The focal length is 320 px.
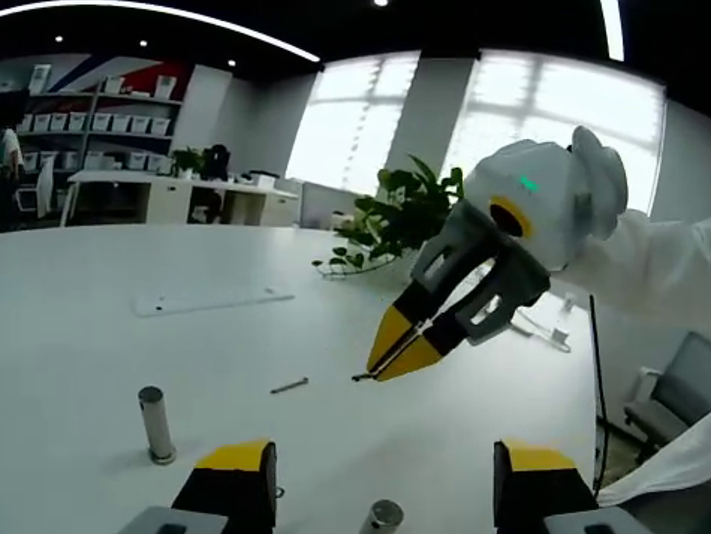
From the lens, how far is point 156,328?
0.358 metres

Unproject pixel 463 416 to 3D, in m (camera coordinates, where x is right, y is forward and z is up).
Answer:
(0.133, 0.344, -0.183)

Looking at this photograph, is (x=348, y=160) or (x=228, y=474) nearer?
(x=228, y=474)

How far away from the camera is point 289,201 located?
330.4 centimetres

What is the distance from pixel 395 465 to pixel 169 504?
0.660 feet

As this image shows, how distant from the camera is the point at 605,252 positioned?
175 millimetres

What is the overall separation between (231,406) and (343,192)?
5.608 ft

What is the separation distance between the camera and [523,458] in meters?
0.076

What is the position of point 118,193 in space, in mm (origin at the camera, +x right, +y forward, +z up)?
(-2962, 3087, 1018)

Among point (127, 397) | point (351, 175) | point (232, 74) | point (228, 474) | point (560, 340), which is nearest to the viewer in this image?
point (228, 474)

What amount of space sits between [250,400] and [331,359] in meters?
0.141

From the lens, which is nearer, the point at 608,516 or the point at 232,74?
the point at 608,516

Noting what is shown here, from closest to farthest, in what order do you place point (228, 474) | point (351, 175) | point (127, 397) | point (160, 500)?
point (228, 474)
point (160, 500)
point (127, 397)
point (351, 175)

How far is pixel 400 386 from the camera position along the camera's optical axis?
385 millimetres

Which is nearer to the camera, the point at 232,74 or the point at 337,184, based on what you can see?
the point at 337,184

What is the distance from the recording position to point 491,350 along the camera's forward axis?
57.4 centimetres

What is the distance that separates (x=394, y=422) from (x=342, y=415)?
5.8cm

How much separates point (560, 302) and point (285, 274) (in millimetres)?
1504

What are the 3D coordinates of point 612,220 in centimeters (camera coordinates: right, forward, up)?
(12.2, 11.4, 2.7)

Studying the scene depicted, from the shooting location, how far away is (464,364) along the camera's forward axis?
48.8cm

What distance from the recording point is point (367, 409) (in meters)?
0.325

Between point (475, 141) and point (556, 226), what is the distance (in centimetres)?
274.7

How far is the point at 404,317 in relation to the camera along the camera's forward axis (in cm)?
20.2
